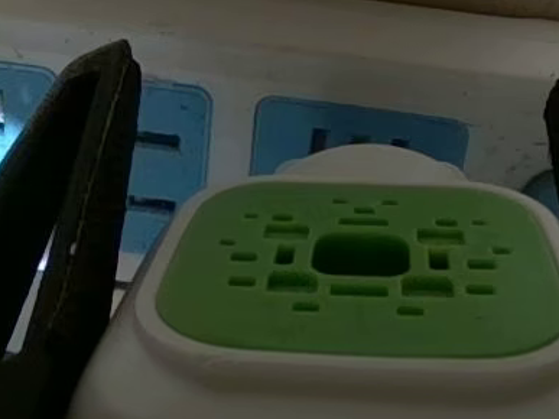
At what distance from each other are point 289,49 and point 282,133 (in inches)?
0.60

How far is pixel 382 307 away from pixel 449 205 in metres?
0.018

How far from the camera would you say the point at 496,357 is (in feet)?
0.253

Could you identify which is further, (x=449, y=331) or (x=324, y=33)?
(x=324, y=33)

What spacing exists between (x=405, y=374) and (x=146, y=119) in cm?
10.3

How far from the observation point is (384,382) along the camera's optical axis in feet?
0.248

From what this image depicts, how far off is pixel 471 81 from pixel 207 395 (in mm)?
100

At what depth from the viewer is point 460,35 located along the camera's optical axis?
0.169 m

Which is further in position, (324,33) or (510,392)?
(324,33)

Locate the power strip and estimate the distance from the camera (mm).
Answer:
(263, 81), 164 mm

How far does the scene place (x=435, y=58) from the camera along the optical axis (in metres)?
0.162

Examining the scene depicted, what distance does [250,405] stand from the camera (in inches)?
2.97

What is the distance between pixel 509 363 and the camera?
0.077 m

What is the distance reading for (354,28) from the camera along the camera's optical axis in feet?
0.550

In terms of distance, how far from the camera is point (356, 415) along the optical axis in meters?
0.075

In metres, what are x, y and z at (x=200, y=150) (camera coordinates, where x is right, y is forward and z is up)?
(-0.014, 0.170, 0.011)

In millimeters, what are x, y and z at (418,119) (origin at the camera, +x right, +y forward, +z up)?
(24, 164, 16)
